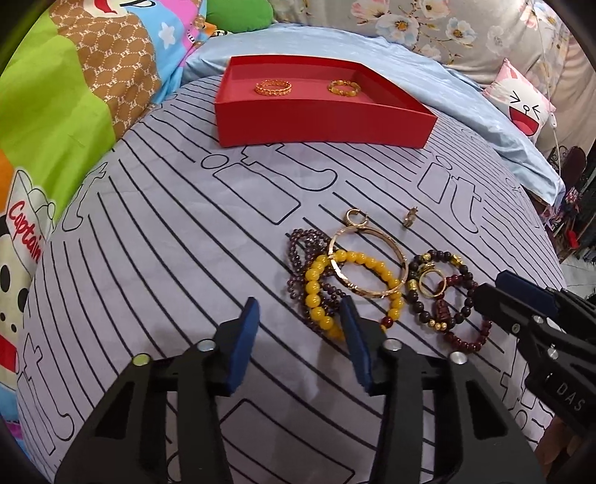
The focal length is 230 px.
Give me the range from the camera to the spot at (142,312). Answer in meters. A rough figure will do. 0.11m
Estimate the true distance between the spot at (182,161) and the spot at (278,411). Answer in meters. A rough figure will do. 0.21m
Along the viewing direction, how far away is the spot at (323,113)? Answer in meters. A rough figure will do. 0.19m
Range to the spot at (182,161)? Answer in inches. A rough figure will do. 7in
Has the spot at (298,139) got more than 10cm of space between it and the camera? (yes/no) yes
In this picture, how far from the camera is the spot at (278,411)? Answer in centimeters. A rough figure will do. 9cm
